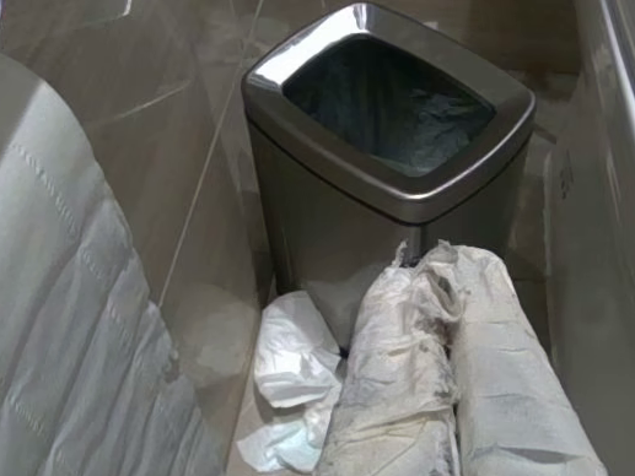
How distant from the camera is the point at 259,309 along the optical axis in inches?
35.30

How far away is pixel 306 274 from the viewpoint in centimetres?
82.0

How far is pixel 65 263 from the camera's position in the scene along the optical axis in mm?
232

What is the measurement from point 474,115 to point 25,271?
56.1 centimetres

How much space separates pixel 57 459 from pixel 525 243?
78.5 centimetres

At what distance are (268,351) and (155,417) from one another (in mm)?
548

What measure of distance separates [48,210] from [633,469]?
510 mm

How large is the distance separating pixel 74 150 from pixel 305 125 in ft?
1.486

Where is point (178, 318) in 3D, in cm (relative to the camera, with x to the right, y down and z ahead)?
(-10.7, 6.4, 62.2)

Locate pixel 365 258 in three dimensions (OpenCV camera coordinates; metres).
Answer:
(0.044, 0.019, 0.710)

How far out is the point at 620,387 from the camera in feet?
1.813

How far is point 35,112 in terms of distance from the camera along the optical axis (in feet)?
0.705

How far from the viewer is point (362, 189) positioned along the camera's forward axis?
2.091 ft

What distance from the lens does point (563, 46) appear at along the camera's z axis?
1.110 m

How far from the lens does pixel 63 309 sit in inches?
9.17

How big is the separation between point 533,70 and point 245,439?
685 millimetres

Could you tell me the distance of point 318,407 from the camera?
2.667 ft

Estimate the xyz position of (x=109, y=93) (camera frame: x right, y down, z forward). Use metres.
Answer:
(-0.118, -0.081, 0.469)
